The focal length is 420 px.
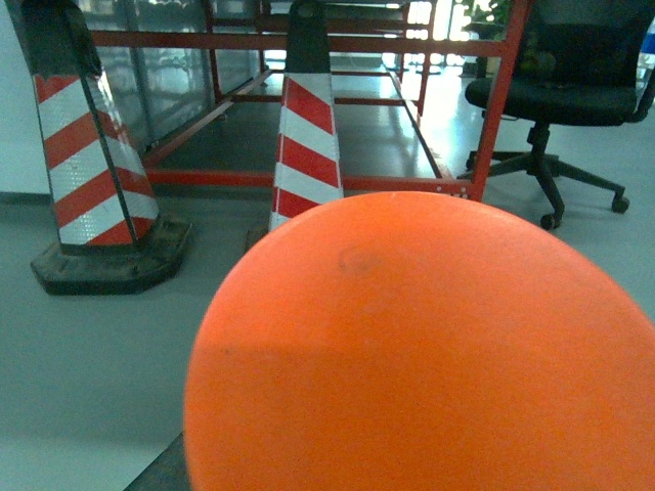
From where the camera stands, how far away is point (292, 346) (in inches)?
2.83

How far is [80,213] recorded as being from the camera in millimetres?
1009

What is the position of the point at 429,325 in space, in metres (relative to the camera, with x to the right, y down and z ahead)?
(0.016, 0.012, 0.070)

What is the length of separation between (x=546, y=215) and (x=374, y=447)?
1533mm

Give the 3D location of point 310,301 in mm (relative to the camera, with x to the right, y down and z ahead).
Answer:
(-5, 9, 77)

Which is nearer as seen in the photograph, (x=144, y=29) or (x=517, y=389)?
(x=517, y=389)

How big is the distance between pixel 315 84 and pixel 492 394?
3.162 feet

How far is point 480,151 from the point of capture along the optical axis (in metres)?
1.30

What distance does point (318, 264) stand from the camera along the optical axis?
0.08 m

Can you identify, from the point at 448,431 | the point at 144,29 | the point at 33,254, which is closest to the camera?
the point at 448,431

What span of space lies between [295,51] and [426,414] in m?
0.97

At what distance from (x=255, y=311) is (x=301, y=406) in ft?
0.07

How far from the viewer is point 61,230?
1.02 metres

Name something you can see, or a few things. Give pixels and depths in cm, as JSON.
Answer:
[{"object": "capacitor", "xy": [420, 348], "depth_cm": 6.8}]

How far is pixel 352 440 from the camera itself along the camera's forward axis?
62 millimetres

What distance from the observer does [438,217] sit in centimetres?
8.9

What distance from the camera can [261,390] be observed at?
0.226ft

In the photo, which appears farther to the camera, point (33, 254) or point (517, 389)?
point (33, 254)
